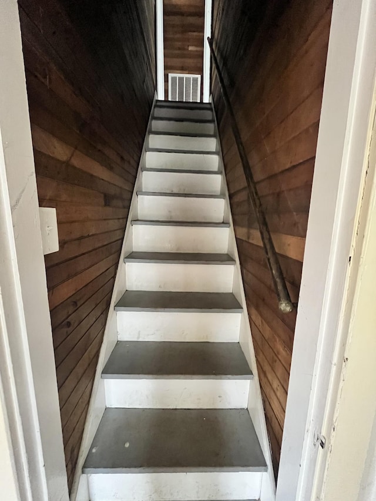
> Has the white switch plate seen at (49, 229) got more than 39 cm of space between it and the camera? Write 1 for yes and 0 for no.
1
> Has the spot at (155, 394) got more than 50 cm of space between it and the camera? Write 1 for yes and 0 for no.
1
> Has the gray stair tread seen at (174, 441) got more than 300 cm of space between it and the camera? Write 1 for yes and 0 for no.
0
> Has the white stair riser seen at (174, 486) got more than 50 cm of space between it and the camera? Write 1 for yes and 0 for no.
1
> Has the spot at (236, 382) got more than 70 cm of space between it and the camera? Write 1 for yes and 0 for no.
1
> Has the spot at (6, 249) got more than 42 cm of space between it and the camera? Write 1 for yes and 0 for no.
1
